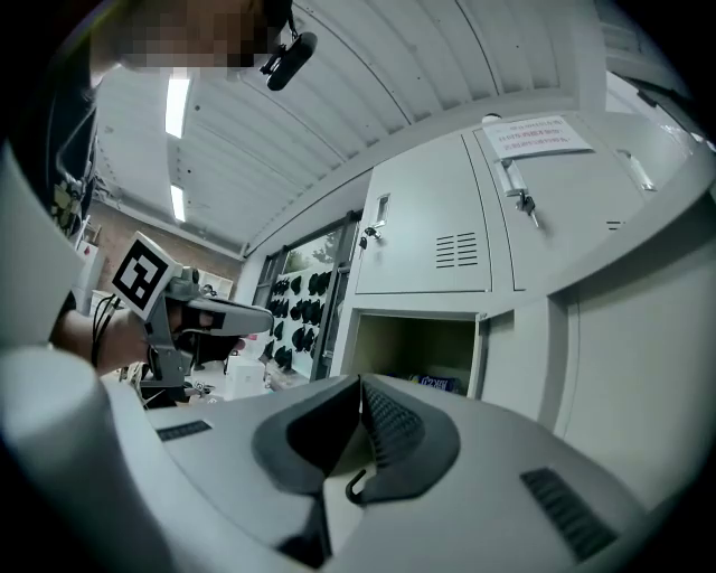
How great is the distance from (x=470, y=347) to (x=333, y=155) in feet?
6.417

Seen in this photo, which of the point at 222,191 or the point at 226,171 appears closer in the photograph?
the point at 226,171

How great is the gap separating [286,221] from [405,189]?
2394mm

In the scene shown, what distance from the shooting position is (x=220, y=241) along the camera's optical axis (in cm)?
342.4

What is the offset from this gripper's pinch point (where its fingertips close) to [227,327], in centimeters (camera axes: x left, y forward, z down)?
(13.9, 4.9, -1.1)

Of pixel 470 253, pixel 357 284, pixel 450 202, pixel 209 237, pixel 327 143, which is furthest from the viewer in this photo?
pixel 209 237

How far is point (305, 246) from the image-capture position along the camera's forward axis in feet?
8.238

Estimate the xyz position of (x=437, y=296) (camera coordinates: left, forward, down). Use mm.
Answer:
(-124, 259, 12)

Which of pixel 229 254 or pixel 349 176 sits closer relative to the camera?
pixel 349 176

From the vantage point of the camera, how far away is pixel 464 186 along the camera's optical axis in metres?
0.275

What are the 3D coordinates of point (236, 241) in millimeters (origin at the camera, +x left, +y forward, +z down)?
(3146, 3652, -1204)

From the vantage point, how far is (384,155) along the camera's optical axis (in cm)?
122.5

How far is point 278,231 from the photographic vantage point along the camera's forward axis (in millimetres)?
2566

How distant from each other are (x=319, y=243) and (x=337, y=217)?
0.443 metres

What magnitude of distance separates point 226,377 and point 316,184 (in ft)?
7.765

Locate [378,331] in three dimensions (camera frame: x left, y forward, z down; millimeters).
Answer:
(-47, 436, 114)

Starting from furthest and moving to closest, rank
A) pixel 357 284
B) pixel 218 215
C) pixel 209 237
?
pixel 209 237 > pixel 218 215 > pixel 357 284

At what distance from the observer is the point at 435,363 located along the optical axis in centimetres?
55.6

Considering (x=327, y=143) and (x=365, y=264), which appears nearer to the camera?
(x=365, y=264)

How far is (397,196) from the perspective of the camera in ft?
1.274

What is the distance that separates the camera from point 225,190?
79.26 inches

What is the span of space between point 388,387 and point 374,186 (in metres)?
0.525

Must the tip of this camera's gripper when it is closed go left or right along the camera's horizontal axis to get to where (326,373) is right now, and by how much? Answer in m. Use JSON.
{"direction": "left", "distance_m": 0.306}

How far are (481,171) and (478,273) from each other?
0.223 metres

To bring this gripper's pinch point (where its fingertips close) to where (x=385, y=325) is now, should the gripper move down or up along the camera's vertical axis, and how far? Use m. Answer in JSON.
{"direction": "down", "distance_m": 0.048}

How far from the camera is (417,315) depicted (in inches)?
11.36

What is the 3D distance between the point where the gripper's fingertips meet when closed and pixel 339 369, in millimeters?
266
